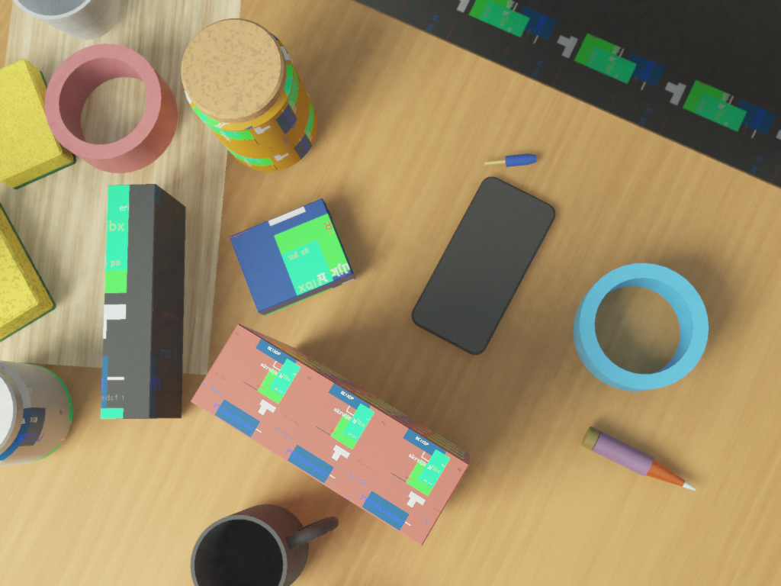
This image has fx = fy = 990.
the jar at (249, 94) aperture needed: 3.1 in
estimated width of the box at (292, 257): 3.3 in
